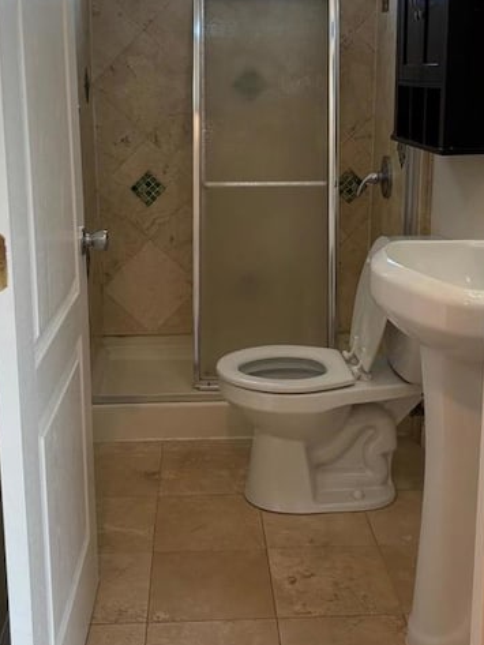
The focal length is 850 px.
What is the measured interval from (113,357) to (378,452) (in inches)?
54.3

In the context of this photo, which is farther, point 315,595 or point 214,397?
point 214,397

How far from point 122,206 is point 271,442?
144 cm

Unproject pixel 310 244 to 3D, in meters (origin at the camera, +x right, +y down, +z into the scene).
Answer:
(0.28, -0.32, 3.43)

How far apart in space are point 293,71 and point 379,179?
546mm

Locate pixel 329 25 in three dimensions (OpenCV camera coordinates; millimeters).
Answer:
(342, -1164, 3234)

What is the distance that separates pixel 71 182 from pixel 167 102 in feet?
5.98

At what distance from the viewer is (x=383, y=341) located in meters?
2.67

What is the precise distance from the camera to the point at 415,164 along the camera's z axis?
2.84m

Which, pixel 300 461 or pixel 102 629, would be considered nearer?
pixel 102 629

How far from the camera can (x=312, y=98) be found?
3306 millimetres

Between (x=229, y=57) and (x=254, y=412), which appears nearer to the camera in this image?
(x=254, y=412)

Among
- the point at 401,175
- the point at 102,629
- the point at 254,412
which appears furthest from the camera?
the point at 401,175

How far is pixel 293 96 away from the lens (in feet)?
10.8

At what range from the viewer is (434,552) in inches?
77.5

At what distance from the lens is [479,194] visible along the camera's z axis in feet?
7.59

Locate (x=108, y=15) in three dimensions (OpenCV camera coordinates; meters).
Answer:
(-0.56, -1.27, 3.44)

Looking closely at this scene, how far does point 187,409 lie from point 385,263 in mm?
1552

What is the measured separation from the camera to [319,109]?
3317mm

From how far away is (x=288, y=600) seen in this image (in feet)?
7.47

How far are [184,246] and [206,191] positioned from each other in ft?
1.39

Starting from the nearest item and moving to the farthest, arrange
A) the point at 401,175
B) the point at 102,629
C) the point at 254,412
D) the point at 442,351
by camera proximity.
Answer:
the point at 442,351 < the point at 102,629 < the point at 254,412 < the point at 401,175

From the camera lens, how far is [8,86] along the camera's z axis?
1262 mm
